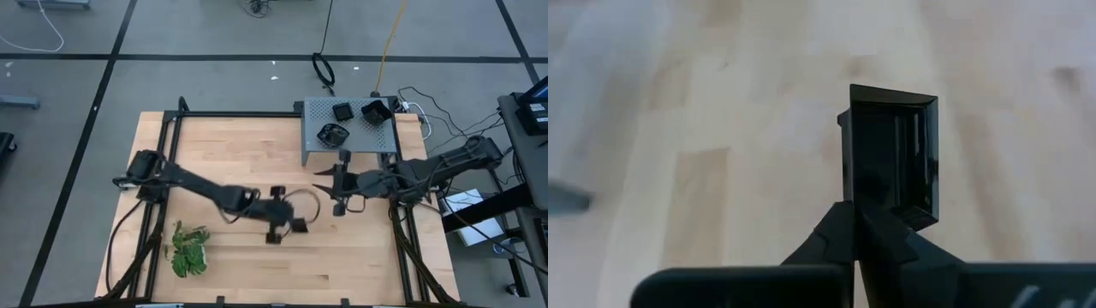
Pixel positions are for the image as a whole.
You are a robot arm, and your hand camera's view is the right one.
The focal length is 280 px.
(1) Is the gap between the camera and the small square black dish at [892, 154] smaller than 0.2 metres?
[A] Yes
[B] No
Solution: [A] Yes
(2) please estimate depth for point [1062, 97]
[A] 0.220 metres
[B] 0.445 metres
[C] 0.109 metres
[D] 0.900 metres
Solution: [A] 0.220 metres
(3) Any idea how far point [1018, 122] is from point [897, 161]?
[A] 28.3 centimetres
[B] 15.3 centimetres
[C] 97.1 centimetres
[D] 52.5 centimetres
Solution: [B] 15.3 centimetres
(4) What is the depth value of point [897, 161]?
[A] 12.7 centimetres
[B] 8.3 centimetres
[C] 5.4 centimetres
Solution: [A] 12.7 centimetres
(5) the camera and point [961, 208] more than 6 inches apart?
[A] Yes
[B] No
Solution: [A] Yes
